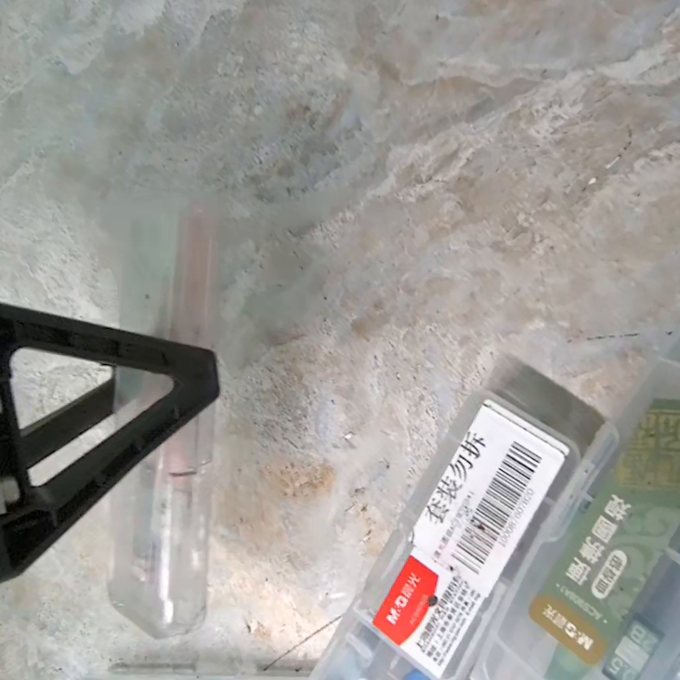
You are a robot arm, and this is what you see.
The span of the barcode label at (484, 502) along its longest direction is 7.7 cm.
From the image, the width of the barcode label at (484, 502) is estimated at 3.1 cm.
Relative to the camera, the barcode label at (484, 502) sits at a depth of 19.8 cm.
